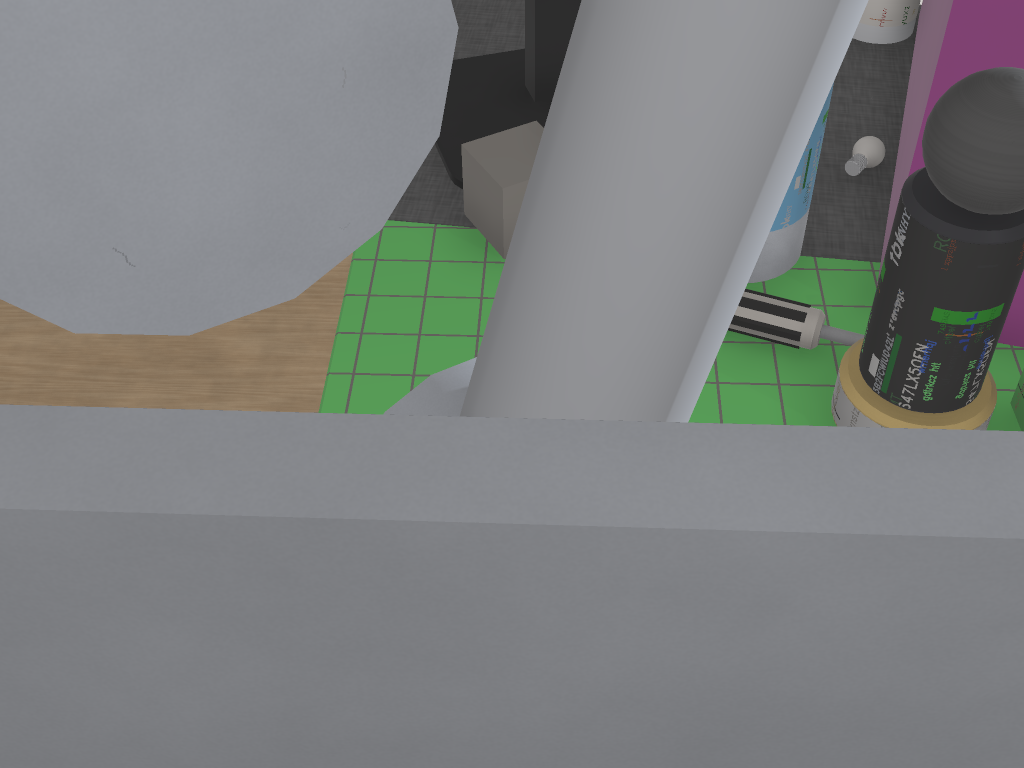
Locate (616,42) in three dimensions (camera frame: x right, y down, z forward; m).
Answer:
(0.029, -0.096, 0.352)

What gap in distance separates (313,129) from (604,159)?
145 mm

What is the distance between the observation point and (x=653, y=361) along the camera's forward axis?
0.40 meters

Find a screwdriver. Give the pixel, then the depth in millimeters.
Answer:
[785,322], 744 millimeters

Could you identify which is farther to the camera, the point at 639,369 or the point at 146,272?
the point at 639,369

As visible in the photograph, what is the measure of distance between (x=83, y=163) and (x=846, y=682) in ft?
0.50

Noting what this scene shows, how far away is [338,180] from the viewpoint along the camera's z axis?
0.811 ft

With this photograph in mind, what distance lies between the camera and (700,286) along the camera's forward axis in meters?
0.39

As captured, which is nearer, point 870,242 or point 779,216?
point 779,216

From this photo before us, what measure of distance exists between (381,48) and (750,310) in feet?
1.78

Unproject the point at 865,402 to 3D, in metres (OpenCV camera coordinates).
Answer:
(0.191, 0.010, 0.677)

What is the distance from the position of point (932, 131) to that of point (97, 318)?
0.44 meters

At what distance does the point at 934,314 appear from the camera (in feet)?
2.04

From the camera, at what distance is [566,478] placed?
17.6 centimetres

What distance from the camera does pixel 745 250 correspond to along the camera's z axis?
1.267 ft

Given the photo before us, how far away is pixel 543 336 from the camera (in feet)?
1.32

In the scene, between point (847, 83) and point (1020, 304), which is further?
point (847, 83)

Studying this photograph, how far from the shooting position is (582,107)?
0.37m

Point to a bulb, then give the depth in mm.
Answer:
(865, 155), 873 mm
